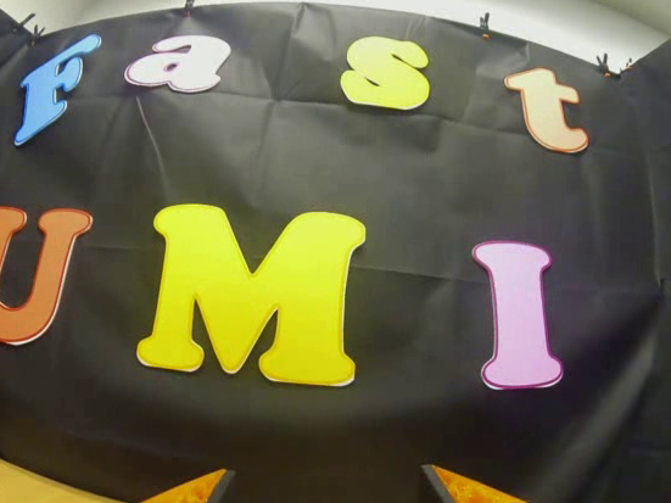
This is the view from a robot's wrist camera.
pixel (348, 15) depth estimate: 85.9 cm
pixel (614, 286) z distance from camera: 67.1 cm
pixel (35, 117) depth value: 66.2 cm
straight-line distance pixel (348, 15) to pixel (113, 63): 59.9 cm
